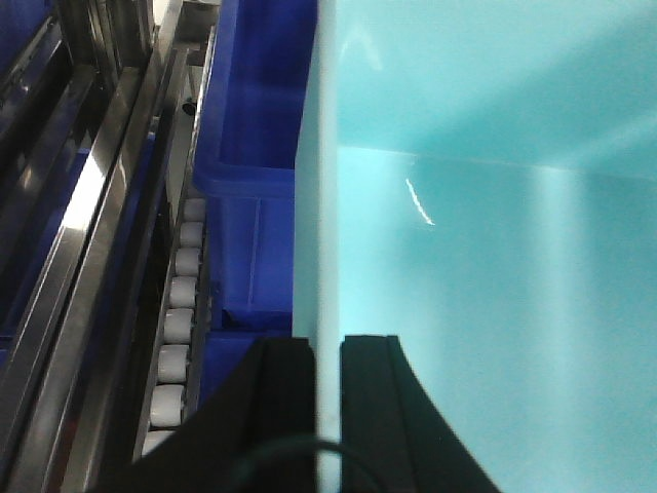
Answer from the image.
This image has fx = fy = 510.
Input: How much distance separates the camera from the bin @ (493, 266) (inches)?
Output: 8.9 inches.
Input: Determine whether point (475, 258) is located at a distance greater than 16 inches from the camera.
Output: No.
Input: Hey, which is nearer the camera, point (142, 244) or point (409, 304)?
Output: Point (409, 304).
Input: For this image, determine the depth of point (154, 376). Use inches.
Output: 16.9 inches.
